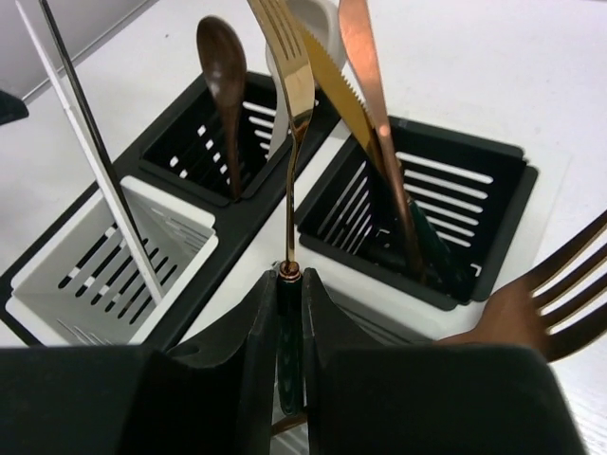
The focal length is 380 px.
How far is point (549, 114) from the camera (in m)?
0.333
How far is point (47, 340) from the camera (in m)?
0.158
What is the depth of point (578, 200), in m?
0.285
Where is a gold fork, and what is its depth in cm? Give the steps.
Pixel: (513, 319)
Endpoints: (521, 276), (576, 350)
Size in the image = sqrt((576 - 521)^2 + (350 - 276)^2) = 92 px
Real size: about 2.7 cm
Distance = focal length * real size / size in the image = 380 * 2.7 / 92 = 11.2 cm
